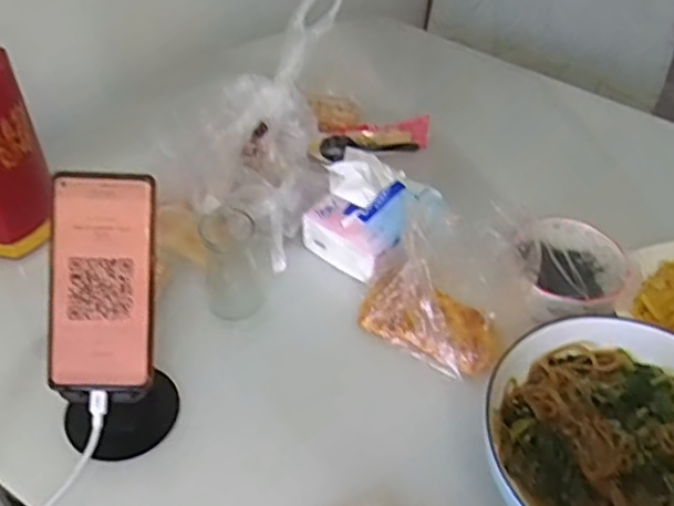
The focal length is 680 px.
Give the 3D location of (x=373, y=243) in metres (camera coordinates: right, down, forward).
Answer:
(0.036, -0.010, 0.666)

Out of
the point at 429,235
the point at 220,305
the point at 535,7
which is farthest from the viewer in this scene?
the point at 535,7

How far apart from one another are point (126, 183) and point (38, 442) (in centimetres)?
24.6

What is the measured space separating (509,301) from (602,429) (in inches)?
6.40

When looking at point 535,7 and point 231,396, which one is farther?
point 535,7

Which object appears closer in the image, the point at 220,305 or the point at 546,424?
the point at 546,424

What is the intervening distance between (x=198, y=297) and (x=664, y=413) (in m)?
0.434

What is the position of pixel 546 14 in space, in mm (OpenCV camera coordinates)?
(381, -433, 1235)

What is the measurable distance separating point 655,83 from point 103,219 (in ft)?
3.484

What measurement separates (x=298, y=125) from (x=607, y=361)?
367mm

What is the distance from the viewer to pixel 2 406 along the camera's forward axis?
0.596 m

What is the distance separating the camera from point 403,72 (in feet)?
3.291

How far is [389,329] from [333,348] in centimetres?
5.7

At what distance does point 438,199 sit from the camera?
0.722 m

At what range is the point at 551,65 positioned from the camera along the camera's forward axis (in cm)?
126.1

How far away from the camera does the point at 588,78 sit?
125.2 centimetres

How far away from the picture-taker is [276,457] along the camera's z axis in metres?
0.621

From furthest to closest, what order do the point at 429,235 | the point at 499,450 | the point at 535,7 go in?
1. the point at 535,7
2. the point at 429,235
3. the point at 499,450

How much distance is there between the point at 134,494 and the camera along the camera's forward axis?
57.2 cm

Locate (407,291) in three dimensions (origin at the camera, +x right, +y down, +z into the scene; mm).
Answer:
(65, 35, 616)

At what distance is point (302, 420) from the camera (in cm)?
63.3

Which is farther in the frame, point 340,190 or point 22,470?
point 340,190

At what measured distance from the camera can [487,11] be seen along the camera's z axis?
4.020 feet
